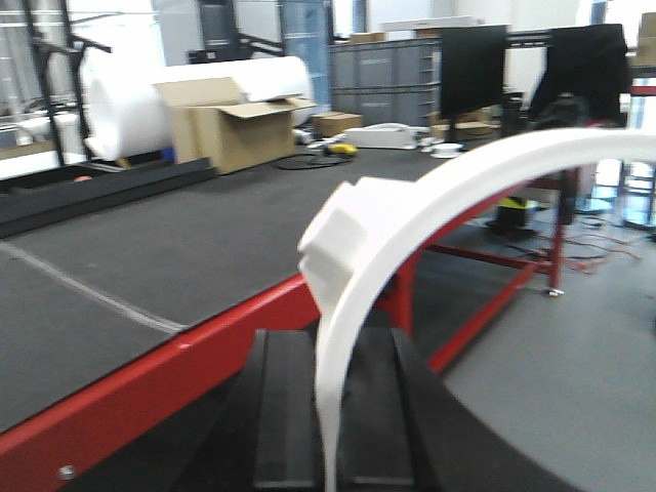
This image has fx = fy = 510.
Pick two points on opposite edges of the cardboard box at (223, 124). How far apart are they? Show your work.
True size ≈ 54.5 cm
Edge pixels: (170, 111), (293, 143)
Size in pixels = √((293 - 170)² + (143 - 111)²) = 127 px
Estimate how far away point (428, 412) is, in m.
0.083
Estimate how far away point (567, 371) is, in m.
1.789
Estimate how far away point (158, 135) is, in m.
2.190
